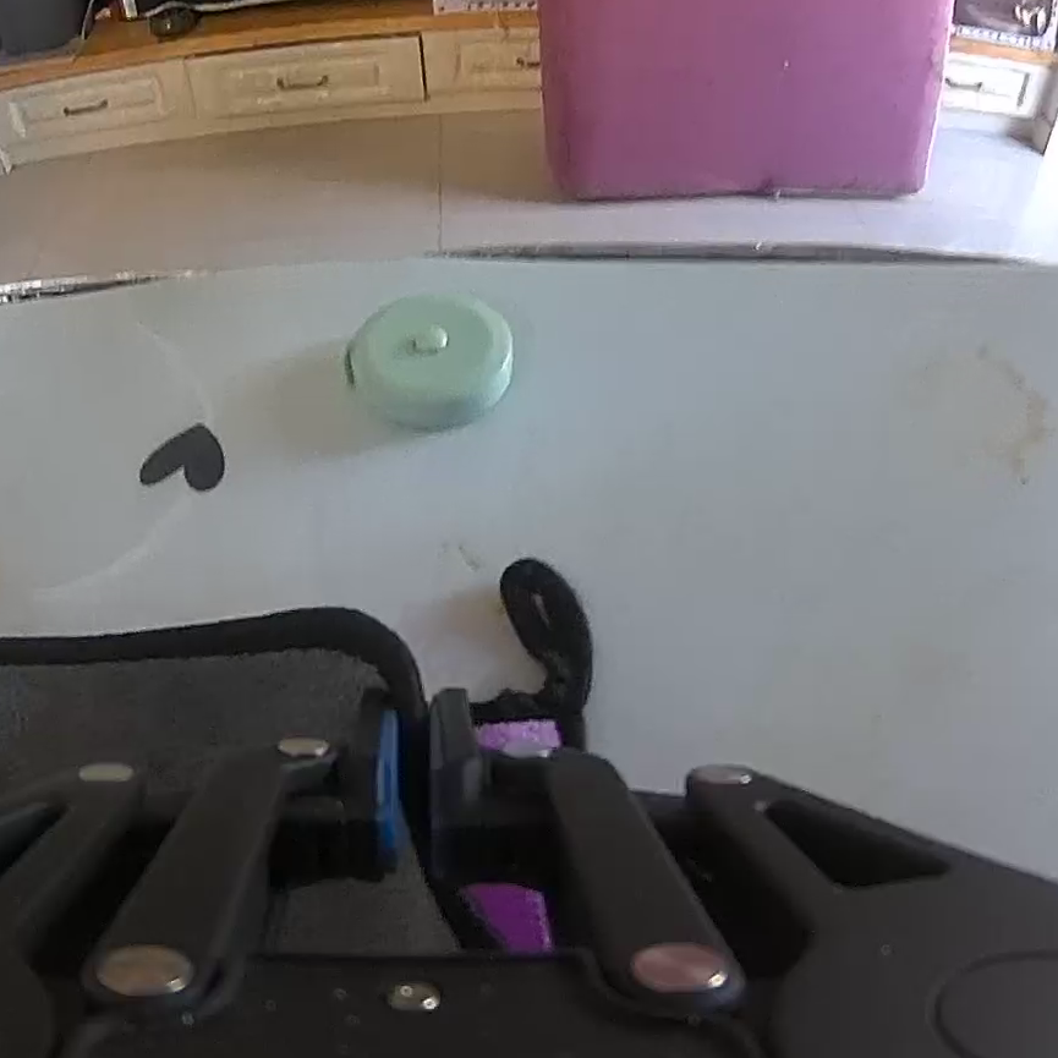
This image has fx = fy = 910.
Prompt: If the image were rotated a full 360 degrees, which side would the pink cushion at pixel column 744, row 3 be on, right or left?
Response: Right.

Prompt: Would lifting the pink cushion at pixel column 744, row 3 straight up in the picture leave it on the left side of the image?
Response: No.

